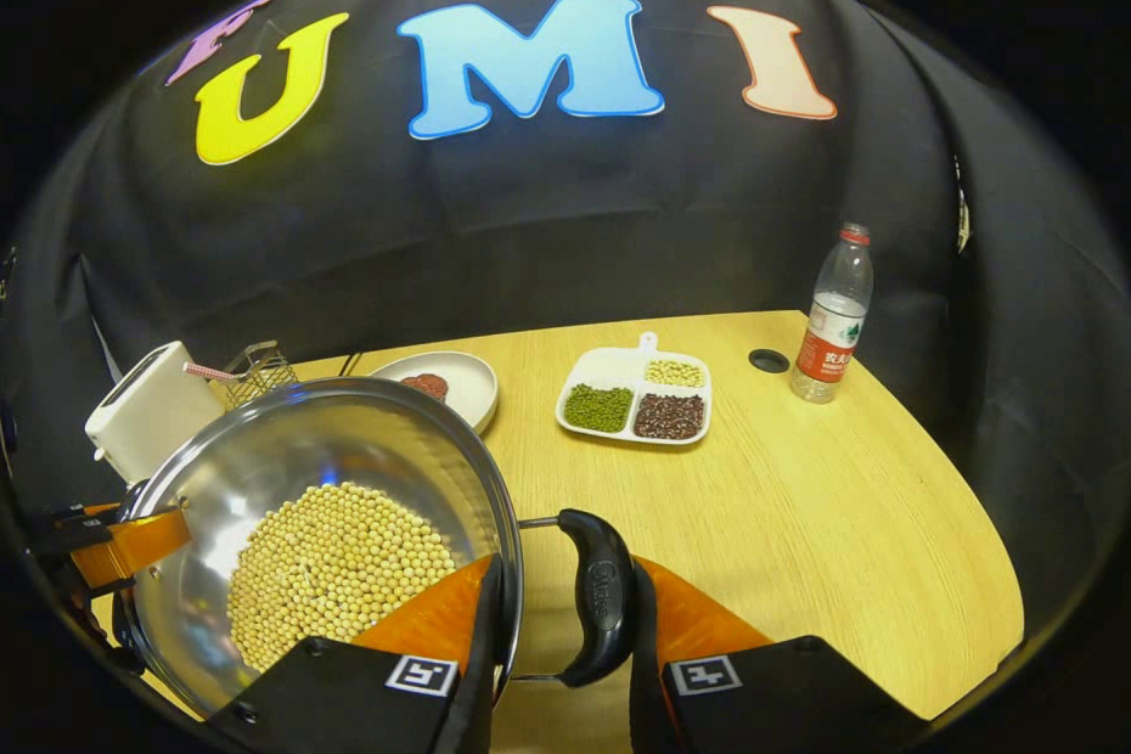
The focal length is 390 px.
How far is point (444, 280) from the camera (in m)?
0.56
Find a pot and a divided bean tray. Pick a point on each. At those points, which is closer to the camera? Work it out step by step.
Pot: at (315, 448), depth ≈ 22.6 cm
Divided bean tray: at (637, 393), depth ≈ 41.7 cm
Comparison: 22.6 < 41.7
Answer: pot
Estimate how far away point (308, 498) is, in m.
0.22
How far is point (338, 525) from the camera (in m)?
0.20
